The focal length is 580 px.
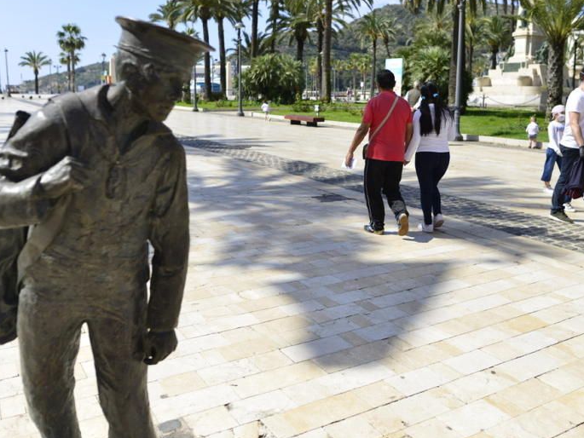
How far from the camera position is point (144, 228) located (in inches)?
78.4

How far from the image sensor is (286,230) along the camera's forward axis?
267 inches

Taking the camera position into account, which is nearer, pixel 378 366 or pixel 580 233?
pixel 378 366

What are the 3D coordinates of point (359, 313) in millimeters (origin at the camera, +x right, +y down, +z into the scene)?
(501, 695, 4318)

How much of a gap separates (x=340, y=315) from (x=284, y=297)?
0.57m

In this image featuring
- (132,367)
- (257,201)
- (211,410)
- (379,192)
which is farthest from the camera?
(257,201)

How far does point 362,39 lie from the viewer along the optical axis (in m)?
70.4

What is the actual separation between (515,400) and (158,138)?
2.40 metres

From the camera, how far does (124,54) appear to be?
1.74m

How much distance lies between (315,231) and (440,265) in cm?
173

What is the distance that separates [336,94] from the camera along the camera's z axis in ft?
249

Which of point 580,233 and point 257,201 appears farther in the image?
point 257,201

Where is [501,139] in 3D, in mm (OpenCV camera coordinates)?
(6634, -2518, 17915)

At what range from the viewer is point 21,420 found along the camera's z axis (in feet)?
9.98

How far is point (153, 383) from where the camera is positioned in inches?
133

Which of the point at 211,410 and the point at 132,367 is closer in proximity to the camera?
the point at 132,367

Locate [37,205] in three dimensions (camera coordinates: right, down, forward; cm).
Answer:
(-69, -4, 165)

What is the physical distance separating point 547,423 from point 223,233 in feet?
14.3

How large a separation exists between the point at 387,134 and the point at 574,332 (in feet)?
9.66

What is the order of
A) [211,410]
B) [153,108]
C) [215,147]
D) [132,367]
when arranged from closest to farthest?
[153,108], [132,367], [211,410], [215,147]

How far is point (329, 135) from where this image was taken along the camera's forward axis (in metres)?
20.6

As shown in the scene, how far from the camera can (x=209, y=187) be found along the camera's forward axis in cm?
960

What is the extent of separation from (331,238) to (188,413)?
3.60 m
